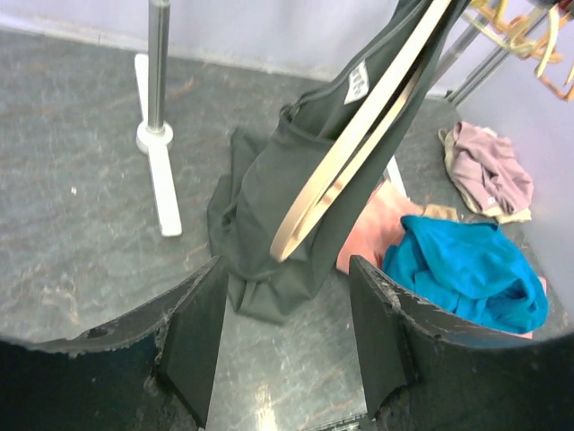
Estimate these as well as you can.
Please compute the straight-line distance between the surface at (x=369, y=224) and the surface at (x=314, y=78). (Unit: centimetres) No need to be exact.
46 centimetres

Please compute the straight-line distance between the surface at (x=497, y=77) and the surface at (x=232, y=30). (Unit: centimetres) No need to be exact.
74 centimetres

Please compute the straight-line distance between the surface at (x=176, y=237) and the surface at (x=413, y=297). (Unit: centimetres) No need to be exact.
48 centimetres

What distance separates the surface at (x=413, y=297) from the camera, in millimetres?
98 millimetres

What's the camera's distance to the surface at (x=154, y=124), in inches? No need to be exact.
22 inches

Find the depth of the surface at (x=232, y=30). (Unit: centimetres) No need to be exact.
70 centimetres

